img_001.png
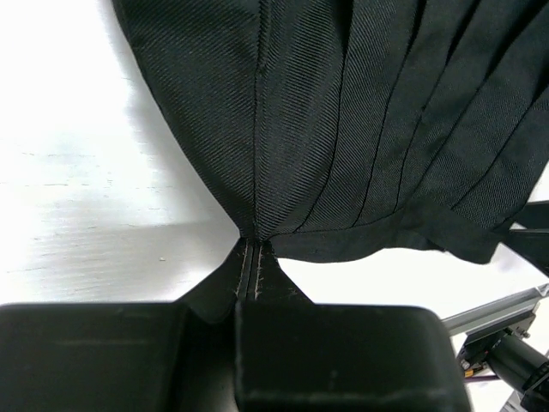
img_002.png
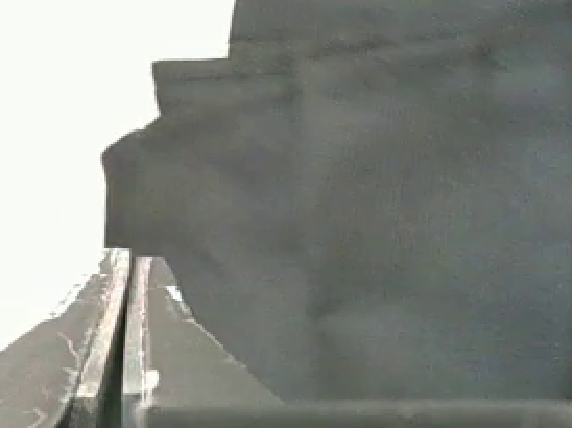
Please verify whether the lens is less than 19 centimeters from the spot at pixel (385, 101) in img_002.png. no
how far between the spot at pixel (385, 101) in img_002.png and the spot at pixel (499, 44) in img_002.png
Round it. 4 centimeters
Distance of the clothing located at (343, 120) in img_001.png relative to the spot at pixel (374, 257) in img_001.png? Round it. 13 centimeters
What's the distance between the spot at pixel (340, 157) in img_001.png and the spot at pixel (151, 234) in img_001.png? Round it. 11 centimeters
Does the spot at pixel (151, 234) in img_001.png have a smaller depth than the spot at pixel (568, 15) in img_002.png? yes
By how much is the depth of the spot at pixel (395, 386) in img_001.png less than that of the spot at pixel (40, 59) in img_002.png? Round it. 43 centimeters
